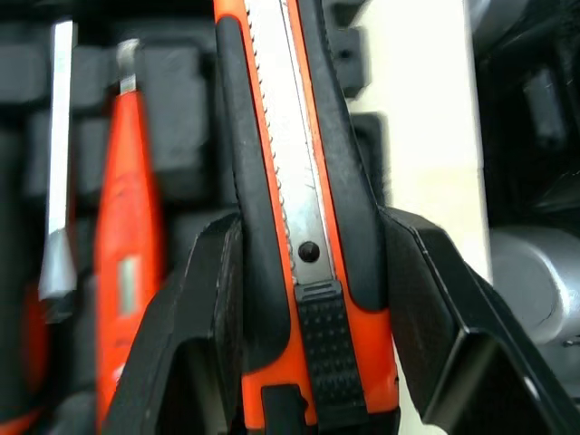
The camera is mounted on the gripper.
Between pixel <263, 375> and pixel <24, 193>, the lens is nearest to pixel <263, 375>.
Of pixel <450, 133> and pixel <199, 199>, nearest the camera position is pixel <199, 199>.
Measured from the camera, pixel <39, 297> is 9.7 cm away.
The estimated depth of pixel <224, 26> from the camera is 9.7 cm.
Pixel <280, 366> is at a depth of 8.0 cm.
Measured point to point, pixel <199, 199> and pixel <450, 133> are 10.8 cm apart.
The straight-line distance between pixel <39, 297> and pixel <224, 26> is 9.0 cm.
